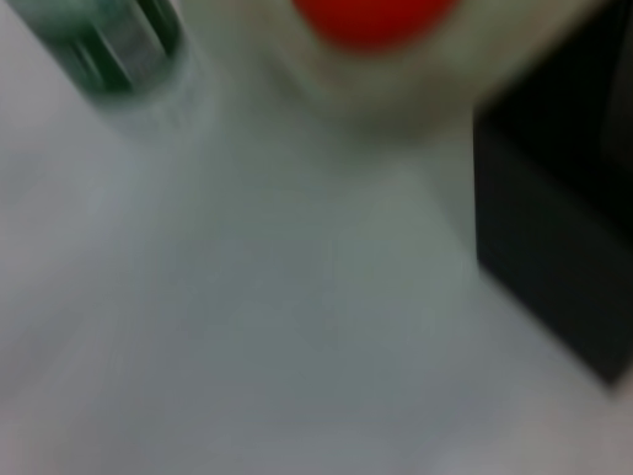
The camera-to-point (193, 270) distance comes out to 33.6 cm.
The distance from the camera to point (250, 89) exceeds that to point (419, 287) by 5.4 cm.
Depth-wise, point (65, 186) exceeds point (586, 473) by 9.4 cm.
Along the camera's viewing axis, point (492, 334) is 29.8 cm out.
